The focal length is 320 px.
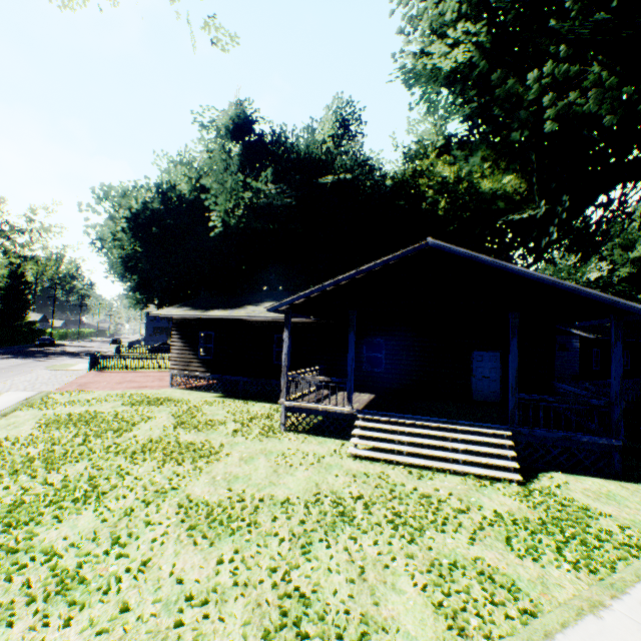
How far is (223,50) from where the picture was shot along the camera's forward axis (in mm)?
8625

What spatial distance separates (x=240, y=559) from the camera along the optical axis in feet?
16.1

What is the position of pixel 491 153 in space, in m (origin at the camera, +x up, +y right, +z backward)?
(11.70, 11.98, -22.48)

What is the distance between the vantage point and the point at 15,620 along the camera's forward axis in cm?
377

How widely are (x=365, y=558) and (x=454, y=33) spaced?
24.7 m

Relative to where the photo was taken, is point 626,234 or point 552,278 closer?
point 552,278

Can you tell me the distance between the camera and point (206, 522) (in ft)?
19.4

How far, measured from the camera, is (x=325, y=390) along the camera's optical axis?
15.4 m

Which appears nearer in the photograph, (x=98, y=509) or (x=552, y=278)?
(x=98, y=509)

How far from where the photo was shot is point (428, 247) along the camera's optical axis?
10.6 m

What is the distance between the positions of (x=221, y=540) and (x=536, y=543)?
5512 mm

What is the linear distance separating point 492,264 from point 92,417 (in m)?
15.1

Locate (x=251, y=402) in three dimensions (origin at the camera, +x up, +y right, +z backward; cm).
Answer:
(-426, -358, -1672)

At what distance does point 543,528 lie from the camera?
20.3ft

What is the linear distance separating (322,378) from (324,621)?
7.79 metres

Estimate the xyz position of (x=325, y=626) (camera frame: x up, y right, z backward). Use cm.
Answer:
(-370, 5, -387)

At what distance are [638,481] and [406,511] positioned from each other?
23.5 ft

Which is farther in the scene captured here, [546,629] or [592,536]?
[592,536]

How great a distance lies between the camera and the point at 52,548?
16.2 feet

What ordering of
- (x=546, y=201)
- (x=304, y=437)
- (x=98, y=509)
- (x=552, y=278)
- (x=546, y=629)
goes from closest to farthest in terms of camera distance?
1. (x=546, y=629)
2. (x=98, y=509)
3. (x=552, y=278)
4. (x=304, y=437)
5. (x=546, y=201)

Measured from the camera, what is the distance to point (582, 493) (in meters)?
7.76

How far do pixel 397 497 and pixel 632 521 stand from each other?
473 centimetres

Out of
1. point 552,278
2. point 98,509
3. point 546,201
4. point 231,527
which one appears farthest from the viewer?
point 546,201
